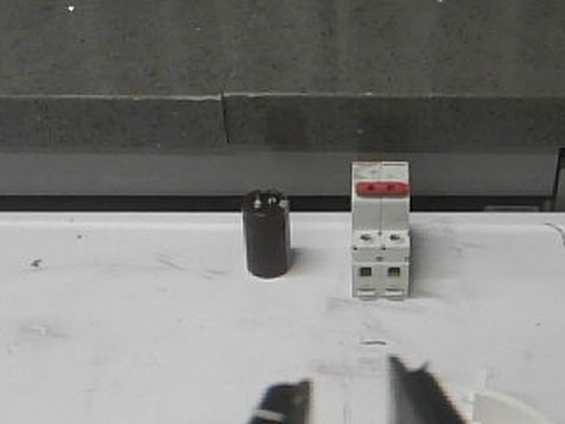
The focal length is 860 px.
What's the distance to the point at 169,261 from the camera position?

About 58.4 cm.

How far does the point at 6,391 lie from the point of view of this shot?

About 49.5 cm.

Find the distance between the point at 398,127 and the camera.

About 56.8 cm.

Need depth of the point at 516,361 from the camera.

About 48.8 cm.

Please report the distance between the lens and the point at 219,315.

About 53.6 cm.

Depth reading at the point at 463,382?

About 47.7 cm.

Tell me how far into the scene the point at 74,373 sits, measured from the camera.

About 50.4 cm.

